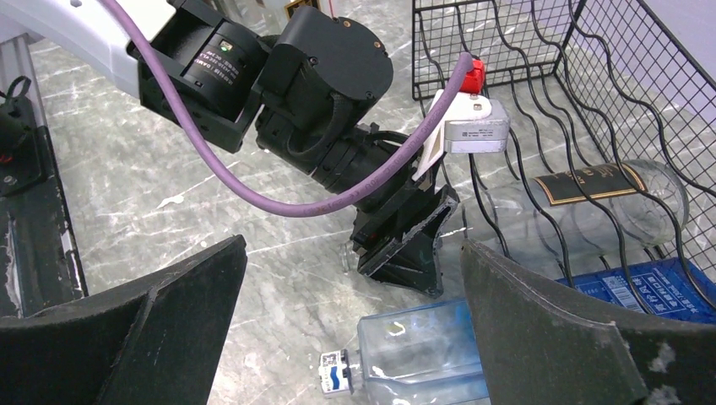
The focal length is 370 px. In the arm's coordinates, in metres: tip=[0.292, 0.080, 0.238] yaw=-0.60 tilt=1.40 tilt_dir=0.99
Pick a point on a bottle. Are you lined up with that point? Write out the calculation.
Bottle: pixel (414, 366)
Going straight down, the gripper lands at: (378, 327)
Error right in the image ~ 0.026 m
Error up in the image ~ -0.029 m
Image right, in the arm's axes = (cos(yaw), sin(yaw)) = (cos(-0.60), sin(-0.60)) = (0.825, -0.565)
Image up, in the arm's axes = (-sin(yaw), cos(yaw)) = (0.565, 0.825)
Move = error right * image right + error up * image up = 0.026 * (0.825, -0.565) + (-0.029) * (0.565, 0.825) = (0.005, -0.039) m
Target = tip + move = (0.292, 0.080) + (0.005, -0.039) = (0.297, 0.041) m
Length of the move = sqrt(0.005**2 + (-0.039)**2) = 0.039 m
Lined up (within 0.02 m)? 0.039 >= 0.02, so no
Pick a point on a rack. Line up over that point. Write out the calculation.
Rack: pixel (575, 105)
Going straight down, the gripper lands at: (378, 327)
Error right in the image ~ 0.251 m
Error up in the image ~ 0.280 m
Image right, in the arm's axes = (cos(yaw), sin(yaw)) = (cos(-0.60), sin(-0.60)) = (0.825, -0.565)
Image up, in the arm's axes = (-sin(yaw), cos(yaw)) = (0.565, 0.825)
Move = error right * image right + error up * image up = 0.251 * (0.825, -0.565) + 0.280 * (0.565, 0.825) = (0.365, 0.089) m
Target = tip + move = (0.292, 0.080) + (0.365, 0.089) = (0.657, 0.169) m
Length of the move = sqrt(0.365**2 + 0.089**2) = 0.376 m
Lined up to begin with (within 0.02 m)? 0.376 >= 0.02, so no
